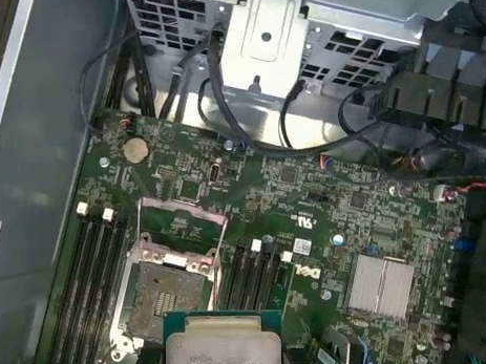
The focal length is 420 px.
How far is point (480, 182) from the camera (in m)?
0.301
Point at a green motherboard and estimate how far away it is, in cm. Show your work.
Location: (320, 234)
Edges: (62, 247), (439, 325)
Apparent size = √((439 − 62)² + (325 − 247)²) = 385 px
Physical size ≈ 30.2 cm
Depth = focal length × physical size / apparent size = 420 × 30.2 / 385 = 32.9 cm
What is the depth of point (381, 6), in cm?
25.7
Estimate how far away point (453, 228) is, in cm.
32.4
